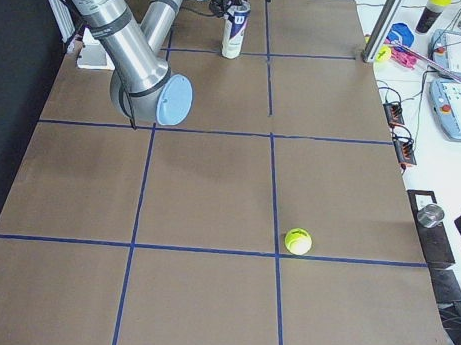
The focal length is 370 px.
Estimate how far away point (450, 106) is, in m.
1.409
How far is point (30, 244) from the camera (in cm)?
102.8
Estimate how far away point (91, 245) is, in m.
1.023
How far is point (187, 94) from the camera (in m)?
0.862
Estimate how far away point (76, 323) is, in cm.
91.1
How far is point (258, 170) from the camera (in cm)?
116.5
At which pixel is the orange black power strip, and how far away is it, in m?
(405, 152), 1.280 m
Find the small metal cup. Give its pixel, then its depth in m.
(429, 215), 1.085 m
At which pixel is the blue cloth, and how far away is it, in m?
(400, 32), 1.692 m
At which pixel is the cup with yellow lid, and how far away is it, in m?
(437, 0), 1.559 m
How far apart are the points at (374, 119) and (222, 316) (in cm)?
83.2
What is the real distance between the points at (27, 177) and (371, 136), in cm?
112.2
